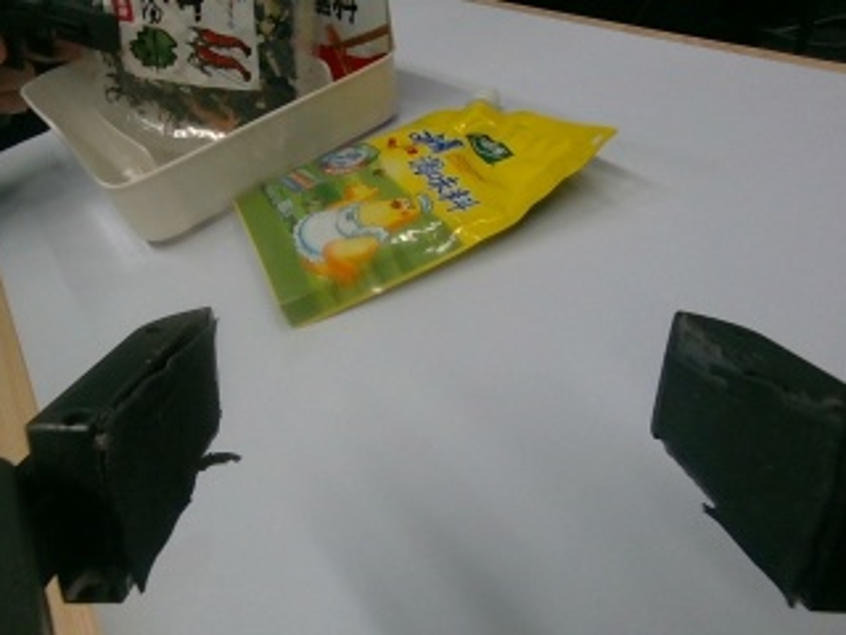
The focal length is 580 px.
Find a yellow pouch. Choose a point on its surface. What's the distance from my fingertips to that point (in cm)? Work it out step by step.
Where the fingertips would meet: at (424, 361), depth ≈ 11.2 cm
Yellow pouch: at (413, 199), depth ≈ 31.8 cm
Forward = object depth - fingertip depth = 31.8 - 11.2 = 20.6 cm
Right of the fingertips ≈ 1.1 cm
Down from the fingertips ≈ -7.4 cm
Distance = sqrt(forward^2 + right^2 + down^2) = sqrt(20.6^2 + 1.1^2 + (-7.4)^2) = 21.9 cm
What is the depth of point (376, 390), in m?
0.254
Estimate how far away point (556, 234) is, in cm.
30.2
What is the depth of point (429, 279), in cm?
29.7
